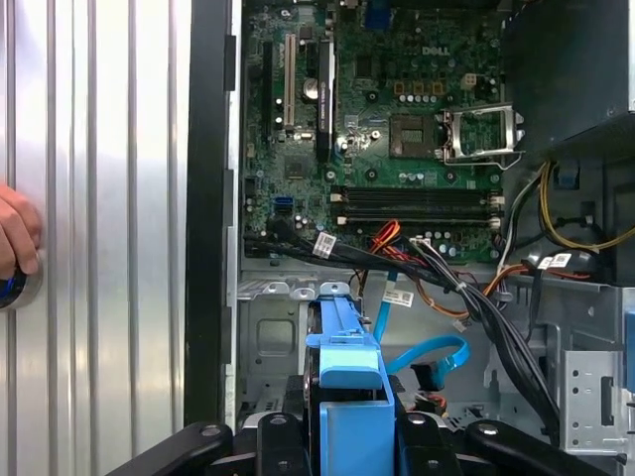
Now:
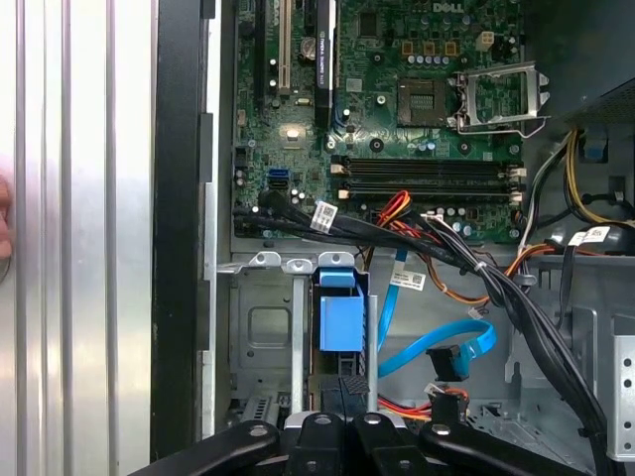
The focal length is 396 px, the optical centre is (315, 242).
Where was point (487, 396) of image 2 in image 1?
[471, 399]
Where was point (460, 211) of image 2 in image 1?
[446, 235]
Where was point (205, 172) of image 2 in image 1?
[228, 217]
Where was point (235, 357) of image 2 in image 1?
[245, 364]
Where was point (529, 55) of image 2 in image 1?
[508, 93]
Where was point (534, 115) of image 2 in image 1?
[511, 150]
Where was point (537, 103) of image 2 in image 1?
[513, 140]
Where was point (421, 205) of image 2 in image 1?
[411, 228]
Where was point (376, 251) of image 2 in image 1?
[370, 271]
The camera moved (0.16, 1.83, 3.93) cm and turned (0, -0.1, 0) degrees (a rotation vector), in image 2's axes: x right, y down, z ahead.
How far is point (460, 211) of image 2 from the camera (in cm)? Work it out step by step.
In image 1: (446, 235)
Lens distortion: small
Corrected for the turn = (446, 235) rotated by (0, 0.1, 0) degrees = (447, 235)
Shift in y = 235 - 211 = 24 px
Pixels from centre = 235 - 242 = -7 px
Depth = (focal length * move down - pixels from centre * move ahead) / shift = (396 * 1.83 - (-7) * 3.93) / 24 = (724.68 - (-27.51)) / 24 = 752.19 / 24 = 31.3 cm
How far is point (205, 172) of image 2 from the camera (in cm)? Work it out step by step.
In image 1: (228, 217)
Lens distortion: small
Corrected for the turn = (228, 217) rotated by (0, 0.1, 0) degrees = (229, 217)
Shift in y = 217 - 172 = 45 px
Pixels from centre = 217 - 242 = -25 px
Depth = (focal length * move down - pixels from centre * move ahead) / shift = (396 * 1.83 - (-25) * 3.93) / 45 = (724.68 - (-98.25)) / 45 = 822.93 / 45 = 18.3 cm
